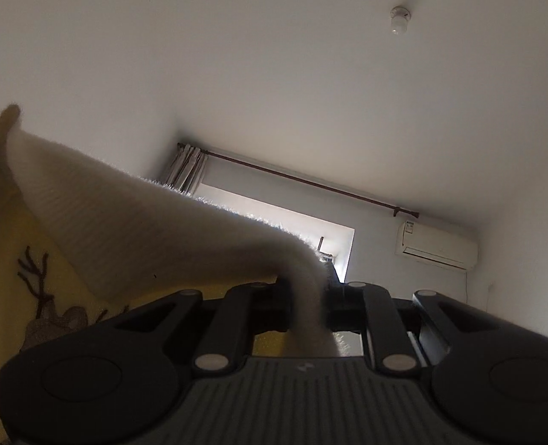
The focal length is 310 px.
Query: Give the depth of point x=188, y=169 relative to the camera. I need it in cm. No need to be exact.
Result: about 280 cm
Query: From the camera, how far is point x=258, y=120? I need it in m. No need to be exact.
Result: about 2.49 m
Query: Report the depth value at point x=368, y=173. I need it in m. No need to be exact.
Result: about 2.60 m
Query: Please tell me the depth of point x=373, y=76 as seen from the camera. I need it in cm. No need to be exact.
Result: about 179 cm
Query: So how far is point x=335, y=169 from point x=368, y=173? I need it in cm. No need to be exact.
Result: about 29 cm
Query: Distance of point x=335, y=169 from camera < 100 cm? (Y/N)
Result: N
